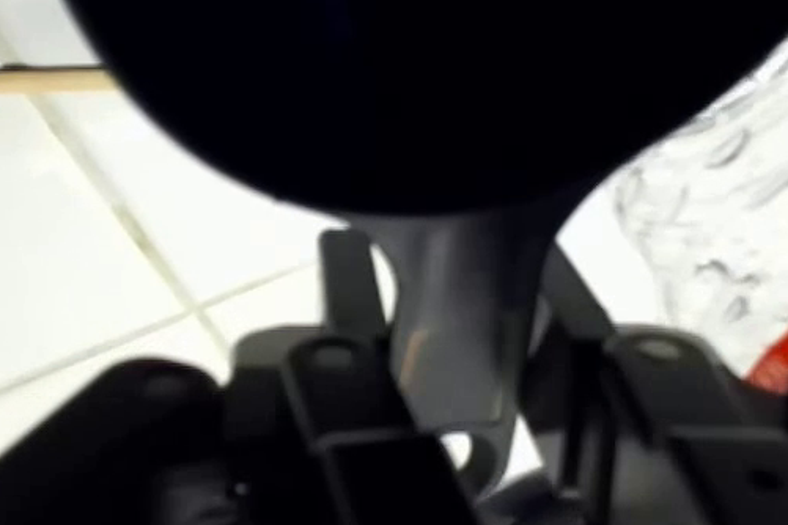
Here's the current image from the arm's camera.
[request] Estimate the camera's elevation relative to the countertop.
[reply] 168 millimetres
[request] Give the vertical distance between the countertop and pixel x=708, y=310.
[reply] 84 millimetres
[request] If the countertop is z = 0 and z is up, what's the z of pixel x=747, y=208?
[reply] 77 millimetres
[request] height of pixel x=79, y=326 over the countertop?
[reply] 0 millimetres
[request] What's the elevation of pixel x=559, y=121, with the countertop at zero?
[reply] 83 millimetres
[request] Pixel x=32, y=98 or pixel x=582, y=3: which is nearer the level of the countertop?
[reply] pixel x=32, y=98
